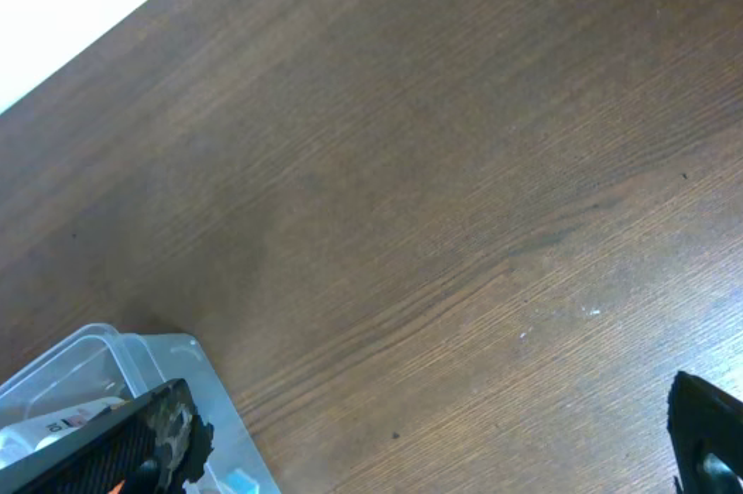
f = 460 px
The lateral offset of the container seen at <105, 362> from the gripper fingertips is 223 mm to the left.
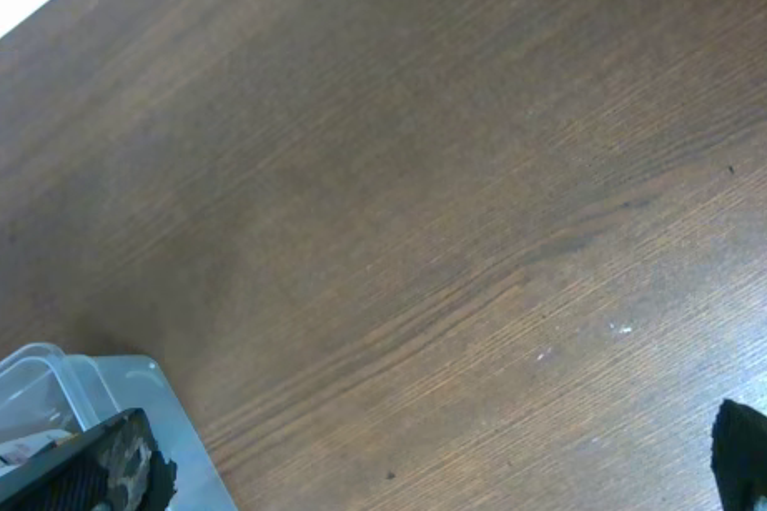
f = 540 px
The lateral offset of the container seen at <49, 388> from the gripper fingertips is 225 mm to the left.
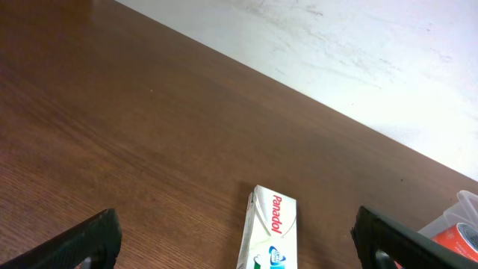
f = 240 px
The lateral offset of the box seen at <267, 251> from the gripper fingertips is 26 mm to the right.
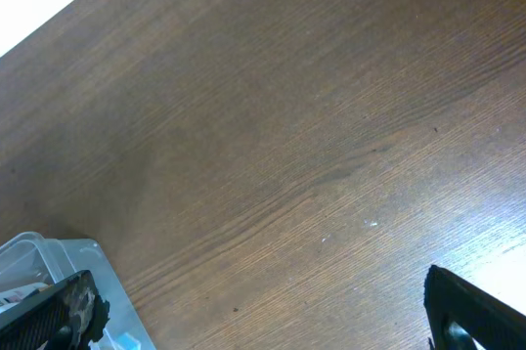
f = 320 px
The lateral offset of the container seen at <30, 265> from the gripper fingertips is 238 mm to the left.
